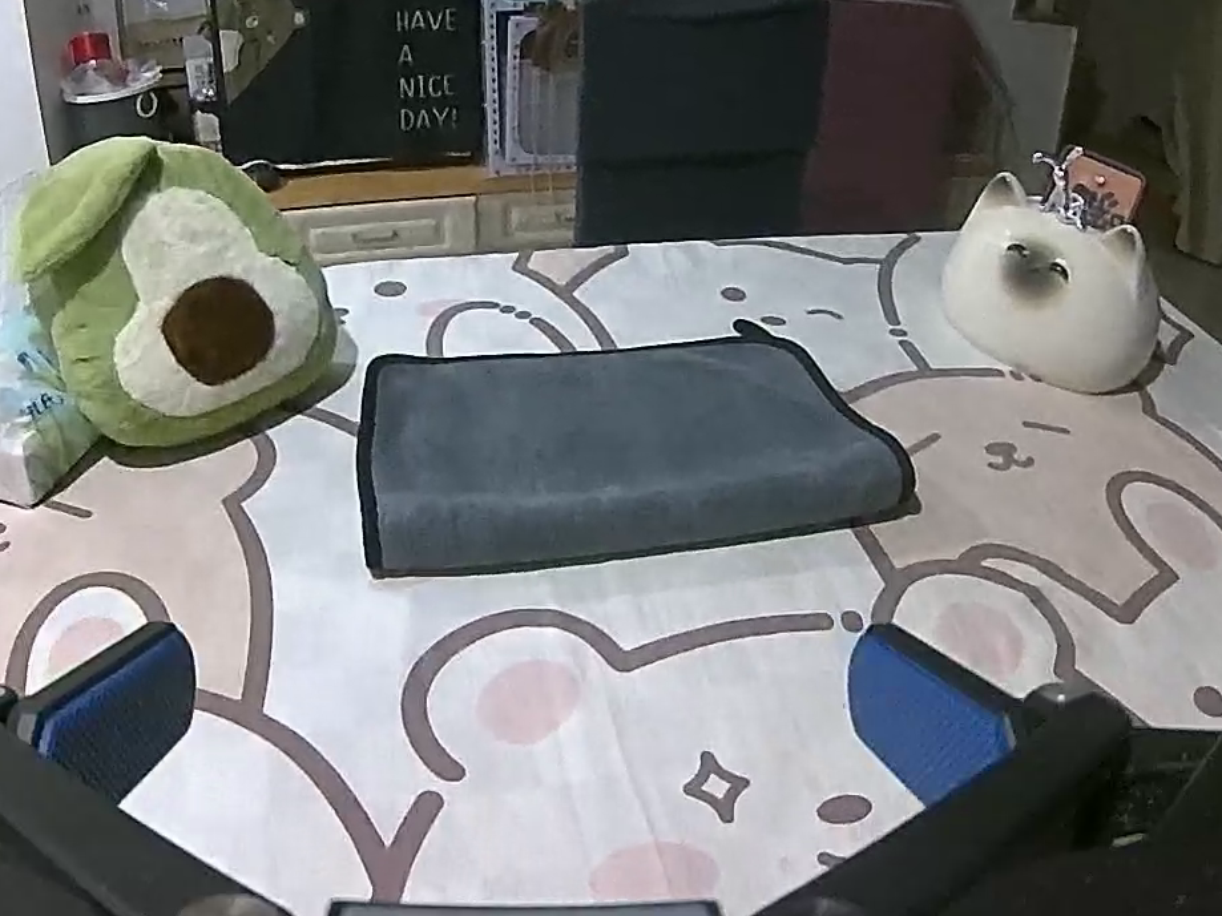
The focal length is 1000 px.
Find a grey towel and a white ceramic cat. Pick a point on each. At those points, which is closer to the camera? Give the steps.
Grey towel: pixel (491, 460), depth ≈ 55.3 cm
White ceramic cat: pixel (1052, 298), depth ≈ 61.2 cm
Depths: 55.3 < 61.2
Answer: grey towel
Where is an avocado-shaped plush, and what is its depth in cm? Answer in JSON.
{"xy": [180, 298], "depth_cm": 54.6}
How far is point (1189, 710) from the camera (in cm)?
39.2
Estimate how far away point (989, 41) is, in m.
2.219
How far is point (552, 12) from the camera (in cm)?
207.3
